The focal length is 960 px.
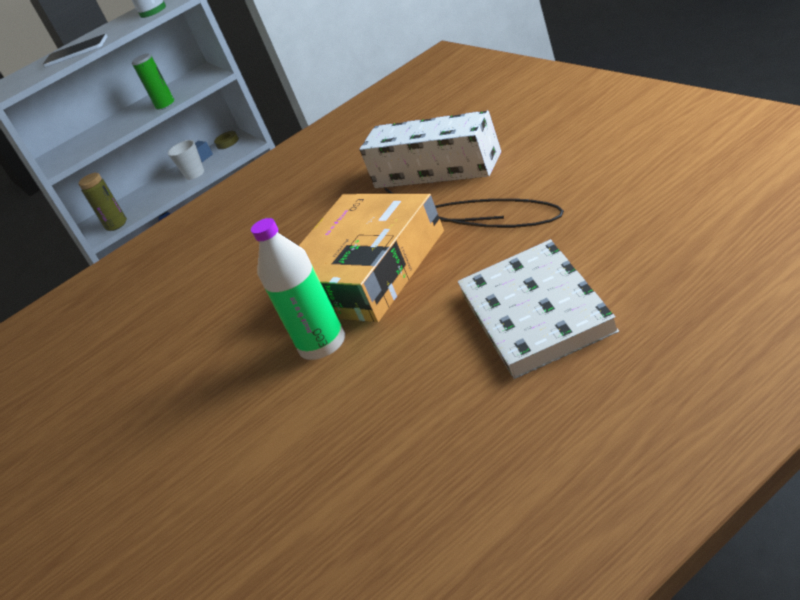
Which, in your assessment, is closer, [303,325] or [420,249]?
[303,325]

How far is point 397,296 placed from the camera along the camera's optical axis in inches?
50.91

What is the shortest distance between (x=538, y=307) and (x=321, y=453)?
12.08 inches

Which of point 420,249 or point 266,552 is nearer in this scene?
point 266,552

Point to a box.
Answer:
(371, 250)

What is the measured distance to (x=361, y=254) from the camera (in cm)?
128.0

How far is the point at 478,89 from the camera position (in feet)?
5.63

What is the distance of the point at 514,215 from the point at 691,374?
16.84 inches

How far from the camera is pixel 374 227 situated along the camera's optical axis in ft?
4.34

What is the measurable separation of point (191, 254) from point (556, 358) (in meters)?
0.74

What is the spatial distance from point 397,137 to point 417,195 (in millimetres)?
182

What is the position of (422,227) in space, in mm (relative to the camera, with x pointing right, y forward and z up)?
(31, 1335, 101)

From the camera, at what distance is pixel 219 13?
5.29 meters

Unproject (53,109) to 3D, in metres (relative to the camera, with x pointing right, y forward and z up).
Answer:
(-0.879, 2.429, 0.483)

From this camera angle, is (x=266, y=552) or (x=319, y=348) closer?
(x=266, y=552)

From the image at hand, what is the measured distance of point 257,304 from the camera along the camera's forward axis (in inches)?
54.99

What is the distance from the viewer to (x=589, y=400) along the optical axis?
1.02 m

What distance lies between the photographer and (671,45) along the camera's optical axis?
3.19m
